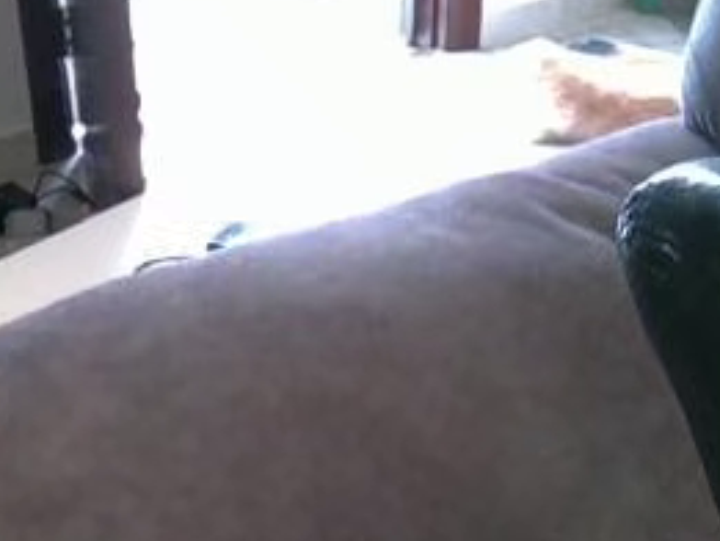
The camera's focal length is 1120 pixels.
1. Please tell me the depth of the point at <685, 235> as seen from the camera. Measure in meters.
0.099
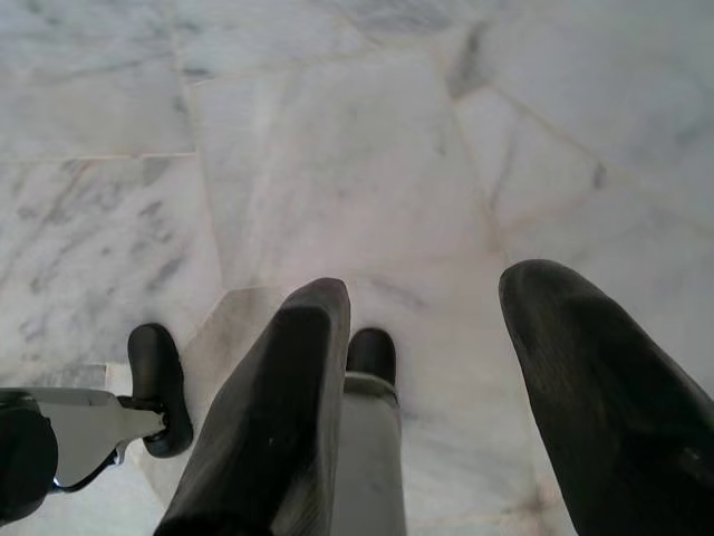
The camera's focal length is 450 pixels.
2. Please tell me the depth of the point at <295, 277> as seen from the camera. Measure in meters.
0.669
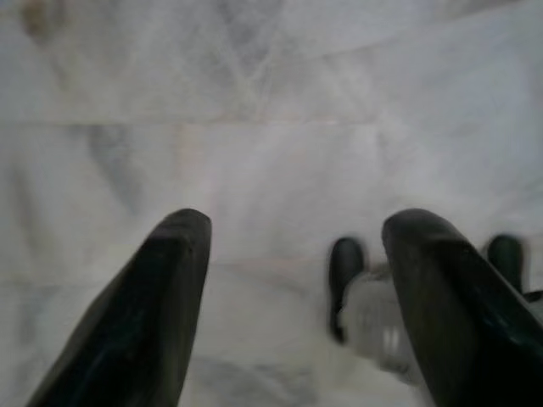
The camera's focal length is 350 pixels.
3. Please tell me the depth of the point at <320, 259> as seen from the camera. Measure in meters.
0.631
